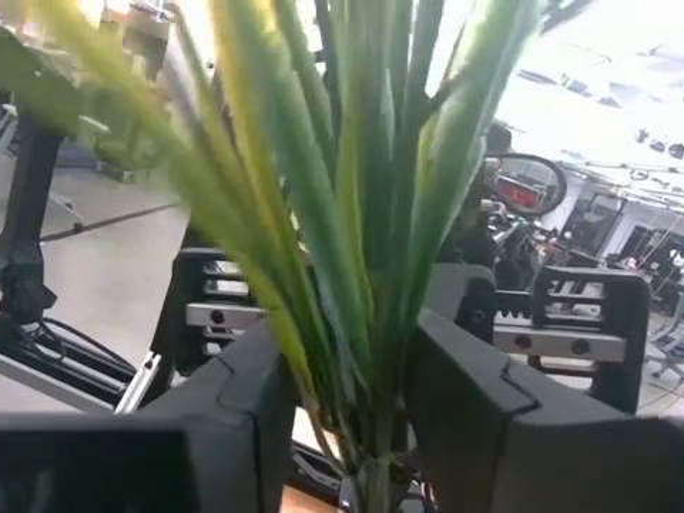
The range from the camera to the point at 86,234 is 312 cm.
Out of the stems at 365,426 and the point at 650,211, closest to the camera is the stems at 365,426.
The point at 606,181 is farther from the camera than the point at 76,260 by 173 cm.
